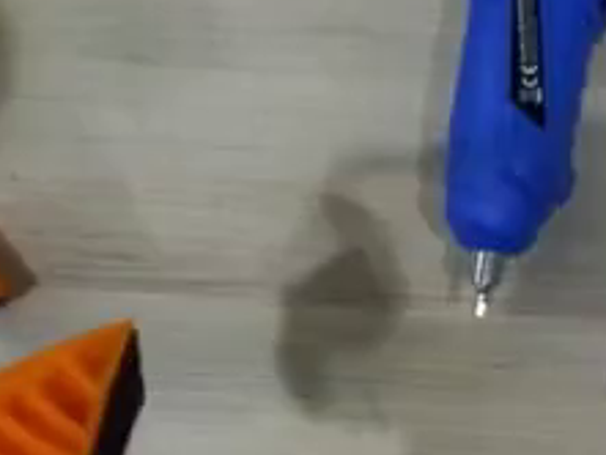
Input: Work out whether the spot at x=37, y=39 or the spot at x=533, y=174 is the more distant one.
Output: The spot at x=37, y=39.
Input: Does the spot at x=453, y=146 lie beyond 0.9 m of the camera?
Output: No.
Input: Less than 0.31 m from the camera: is that where the spot at x=415, y=234 is?
Output: No.
